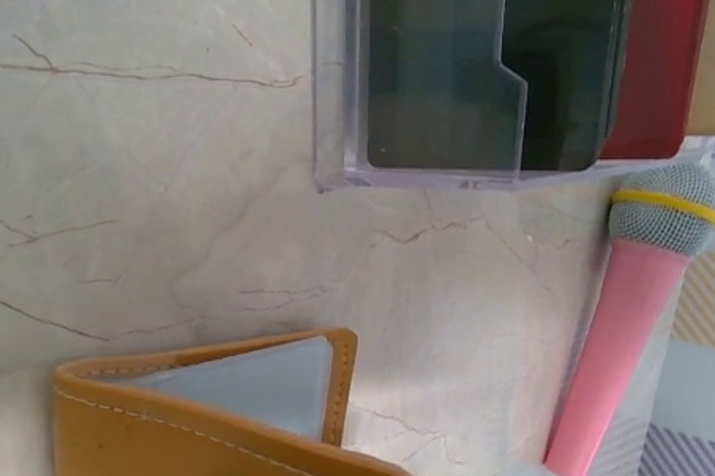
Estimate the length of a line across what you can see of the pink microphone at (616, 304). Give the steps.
Physical size ~ 13.9 cm
Opposite edges: (564, 403), (692, 164)
Size in pixels = sqrt((692 - 564)**2 + (403 - 164)**2) = 271 px
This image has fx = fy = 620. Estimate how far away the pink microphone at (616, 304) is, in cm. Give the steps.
Distance = focal length * physical size / size in pixels = 620 * 13.9 / 271 = 31.8 cm
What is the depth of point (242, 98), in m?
0.136
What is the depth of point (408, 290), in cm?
20.4
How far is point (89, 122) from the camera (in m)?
0.112
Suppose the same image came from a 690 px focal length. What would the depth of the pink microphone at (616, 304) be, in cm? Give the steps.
Distance = focal length * physical size / size in pixels = 690 * 13.9 / 271 = 35.4 cm
